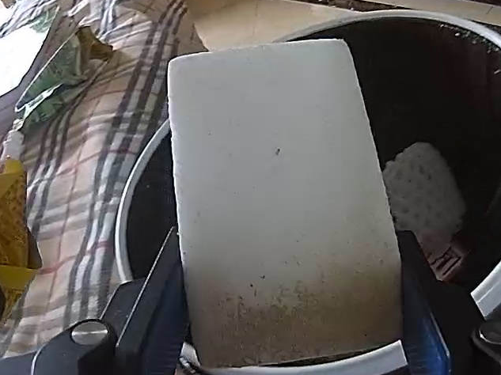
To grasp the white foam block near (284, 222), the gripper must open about 5 cm.
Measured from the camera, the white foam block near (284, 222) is 10 cm away.
